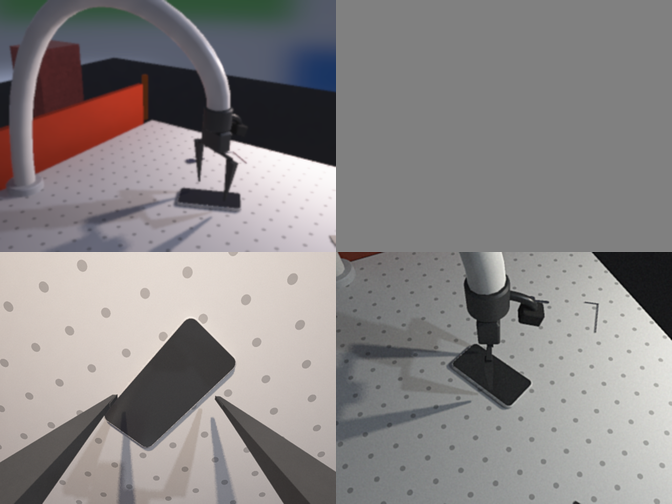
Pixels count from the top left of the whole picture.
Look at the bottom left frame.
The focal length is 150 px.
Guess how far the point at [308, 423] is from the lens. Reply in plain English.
I'd estimate 0.186 m.
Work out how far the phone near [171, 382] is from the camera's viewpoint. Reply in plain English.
It's roughly 0.165 m from the lens.
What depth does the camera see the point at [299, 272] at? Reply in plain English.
The camera is 0.139 m from the point at [299, 272].
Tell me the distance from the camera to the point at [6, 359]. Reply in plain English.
That's 0.168 m.
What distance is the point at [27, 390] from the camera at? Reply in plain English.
About 0.179 m.
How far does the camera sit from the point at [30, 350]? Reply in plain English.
It's about 0.165 m away.
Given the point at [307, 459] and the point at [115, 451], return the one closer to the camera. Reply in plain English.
The point at [307, 459] is nearer the lens.
